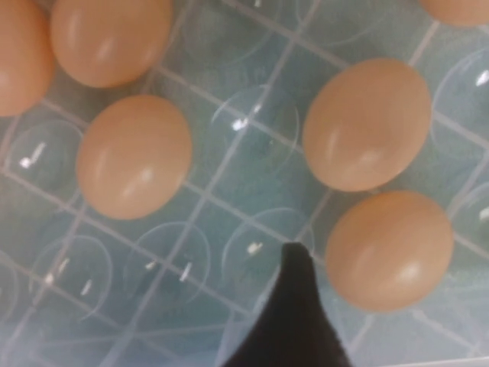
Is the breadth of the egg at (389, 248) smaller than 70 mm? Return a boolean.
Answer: True
